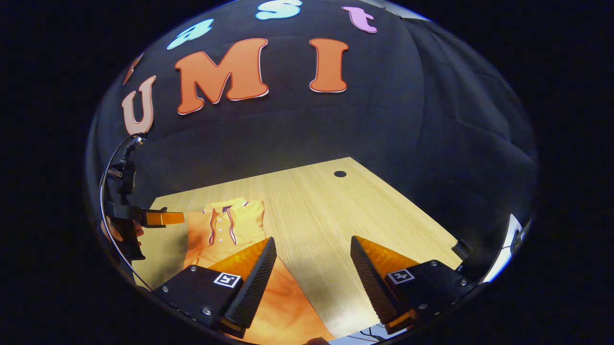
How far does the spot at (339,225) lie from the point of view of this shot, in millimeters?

Around 372 mm

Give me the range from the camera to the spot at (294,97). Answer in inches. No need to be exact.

Around 20 in

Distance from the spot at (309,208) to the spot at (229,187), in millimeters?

Around 362 mm

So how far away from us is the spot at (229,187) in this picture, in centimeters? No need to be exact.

Around 58 cm

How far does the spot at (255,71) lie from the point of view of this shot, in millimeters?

Around 378 mm

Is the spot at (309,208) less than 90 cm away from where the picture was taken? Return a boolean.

True

